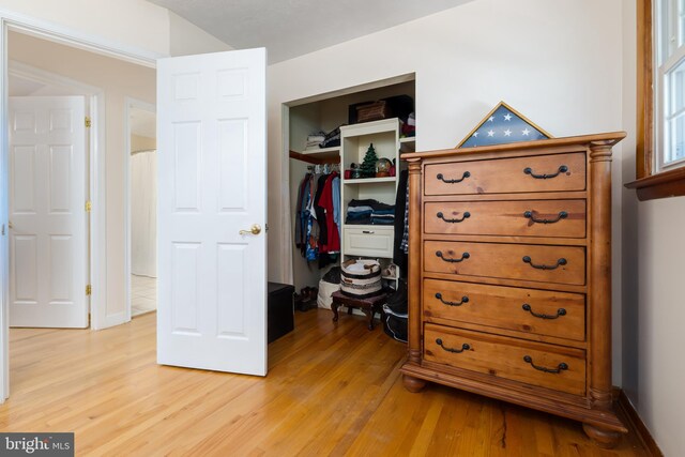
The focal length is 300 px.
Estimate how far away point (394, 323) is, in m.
2.455
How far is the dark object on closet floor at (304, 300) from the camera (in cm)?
329.7
